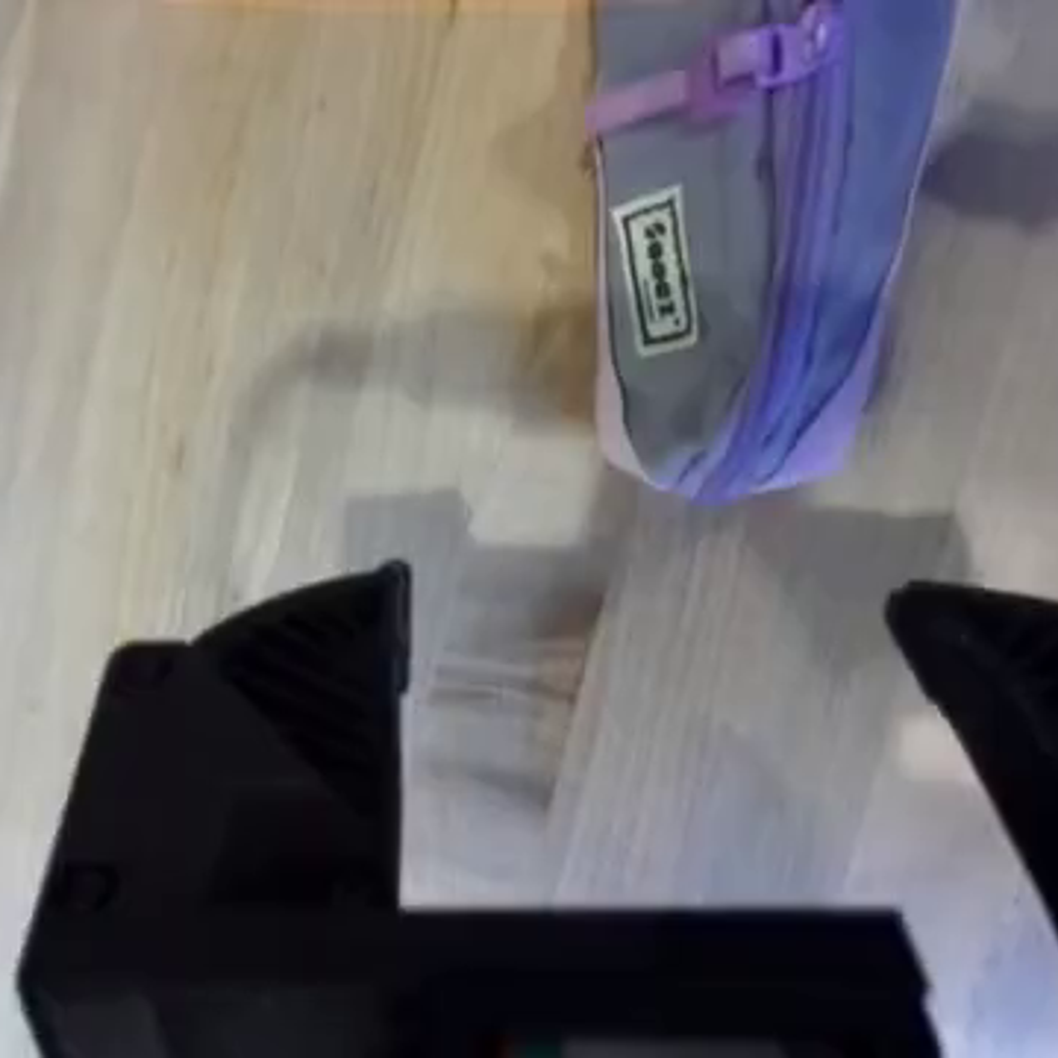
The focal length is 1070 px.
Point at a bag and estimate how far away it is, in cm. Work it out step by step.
Position in the image: (771, 239)
Edges: (598, 252), (903, 252)
Span in pixels = 903 - 598 = 305 px
True span ≈ 7.6 cm
Depth = focal length × true span / span in pixels = 1070 × 7.6 / 305 = 26.7 cm
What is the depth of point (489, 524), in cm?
34.0
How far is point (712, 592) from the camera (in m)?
0.33
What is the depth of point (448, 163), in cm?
33.5
